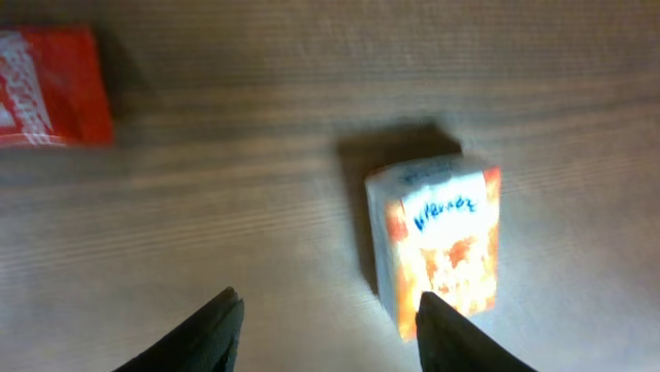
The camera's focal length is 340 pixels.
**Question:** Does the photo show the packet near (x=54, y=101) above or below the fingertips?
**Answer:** above

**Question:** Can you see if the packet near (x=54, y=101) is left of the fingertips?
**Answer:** yes

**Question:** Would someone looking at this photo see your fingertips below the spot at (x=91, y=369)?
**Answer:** no

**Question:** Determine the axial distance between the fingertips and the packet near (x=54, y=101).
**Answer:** 1in

